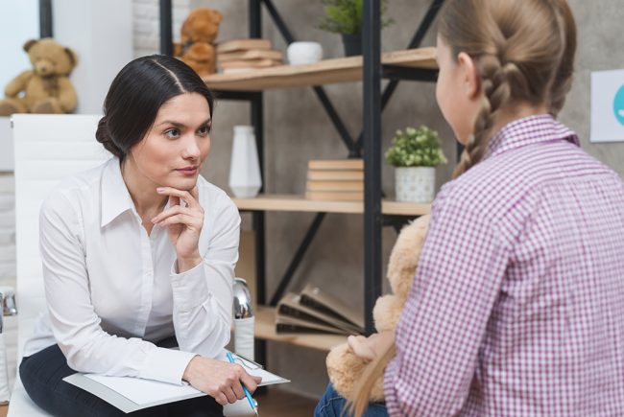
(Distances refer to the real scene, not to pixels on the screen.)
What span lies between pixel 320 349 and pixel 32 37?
5.59ft

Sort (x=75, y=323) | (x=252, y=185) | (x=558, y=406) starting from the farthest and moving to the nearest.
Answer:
(x=252, y=185)
(x=75, y=323)
(x=558, y=406)

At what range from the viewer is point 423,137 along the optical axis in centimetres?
227

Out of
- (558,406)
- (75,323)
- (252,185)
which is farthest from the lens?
(252,185)

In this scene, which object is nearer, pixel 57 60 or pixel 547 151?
pixel 547 151

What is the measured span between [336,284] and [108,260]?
4.65 ft

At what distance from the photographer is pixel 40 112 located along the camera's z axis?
298 centimetres

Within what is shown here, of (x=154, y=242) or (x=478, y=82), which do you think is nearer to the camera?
(x=478, y=82)

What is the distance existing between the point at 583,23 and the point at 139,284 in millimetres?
1354

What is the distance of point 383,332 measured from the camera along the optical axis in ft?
3.40

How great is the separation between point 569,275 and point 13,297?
138 cm

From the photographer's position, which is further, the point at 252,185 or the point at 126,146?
the point at 252,185

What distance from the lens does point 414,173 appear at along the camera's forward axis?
2.24m

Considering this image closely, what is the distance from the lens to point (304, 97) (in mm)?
2992

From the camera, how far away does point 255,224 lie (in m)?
3.12

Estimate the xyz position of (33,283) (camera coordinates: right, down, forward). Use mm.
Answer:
(-687, 184, 1996)

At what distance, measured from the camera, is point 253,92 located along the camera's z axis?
10.0 ft

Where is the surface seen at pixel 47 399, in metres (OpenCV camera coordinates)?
(-0.50, 0.36, 1.53)

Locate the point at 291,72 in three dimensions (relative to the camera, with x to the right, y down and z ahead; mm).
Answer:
(-63, -416, 2473)

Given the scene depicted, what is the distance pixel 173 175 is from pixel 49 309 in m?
0.34

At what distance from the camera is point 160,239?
5.35ft

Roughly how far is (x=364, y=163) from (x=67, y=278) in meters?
0.98

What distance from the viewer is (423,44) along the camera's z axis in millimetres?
2557
